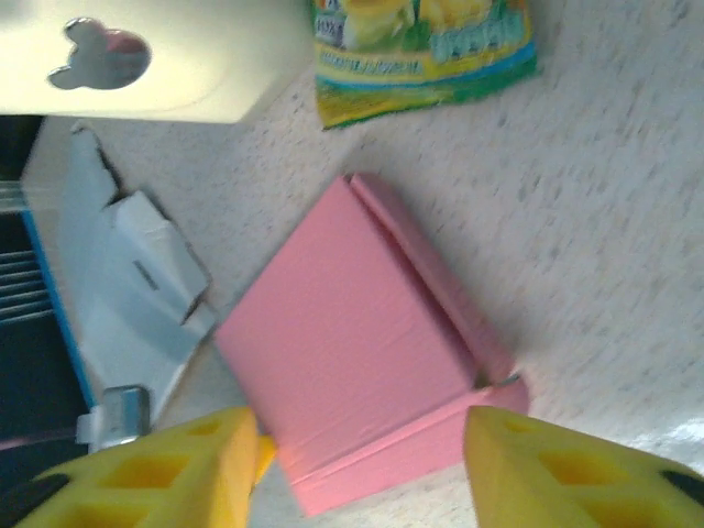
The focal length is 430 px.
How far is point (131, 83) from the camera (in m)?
0.224
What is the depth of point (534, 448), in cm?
7.0
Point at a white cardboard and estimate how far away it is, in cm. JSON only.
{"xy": [135, 279], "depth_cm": 43.8}
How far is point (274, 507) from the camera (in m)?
0.396
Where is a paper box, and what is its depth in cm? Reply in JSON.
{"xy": [360, 351], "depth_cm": 24.1}
